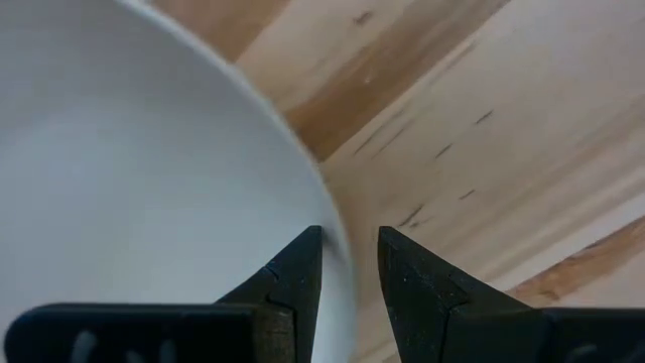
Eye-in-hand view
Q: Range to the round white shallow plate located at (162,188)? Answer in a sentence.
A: That's 12.5 centimeters.
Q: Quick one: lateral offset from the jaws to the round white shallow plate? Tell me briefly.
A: About 7.2 centimeters left, I think.
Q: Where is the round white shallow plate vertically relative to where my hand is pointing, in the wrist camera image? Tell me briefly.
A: A correction of 1.1 centimeters up.
